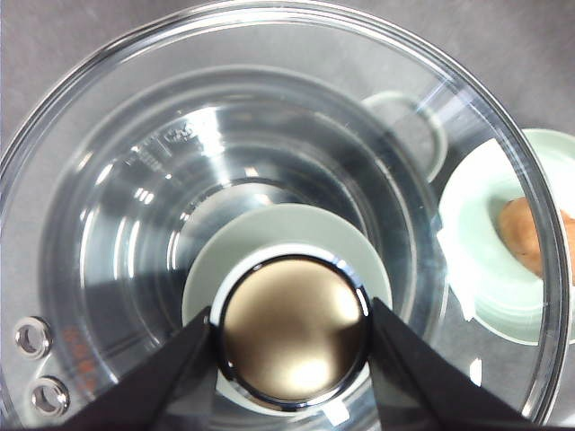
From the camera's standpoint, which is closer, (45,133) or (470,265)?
(45,133)

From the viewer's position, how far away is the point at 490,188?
0.41 m

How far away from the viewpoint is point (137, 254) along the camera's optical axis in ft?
0.93

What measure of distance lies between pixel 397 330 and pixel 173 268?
0.784 feet

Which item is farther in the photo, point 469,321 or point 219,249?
point 469,321

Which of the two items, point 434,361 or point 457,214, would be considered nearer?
point 434,361

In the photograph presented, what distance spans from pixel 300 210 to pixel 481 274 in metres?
0.32

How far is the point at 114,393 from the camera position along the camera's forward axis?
0.08 metres

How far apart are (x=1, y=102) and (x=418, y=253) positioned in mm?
389

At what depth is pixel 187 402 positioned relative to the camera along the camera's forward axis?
85mm

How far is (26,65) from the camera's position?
0.38 m

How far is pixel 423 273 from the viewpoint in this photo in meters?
0.27

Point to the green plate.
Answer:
[476,269]

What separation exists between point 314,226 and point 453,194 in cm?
30.8

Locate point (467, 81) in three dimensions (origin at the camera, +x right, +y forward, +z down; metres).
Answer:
(0.071, 0.174, -0.057)

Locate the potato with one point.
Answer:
(530, 238)

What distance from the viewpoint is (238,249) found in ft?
0.42

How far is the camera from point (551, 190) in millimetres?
173

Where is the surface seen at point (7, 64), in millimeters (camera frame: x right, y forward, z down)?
(-270, 378, -140)
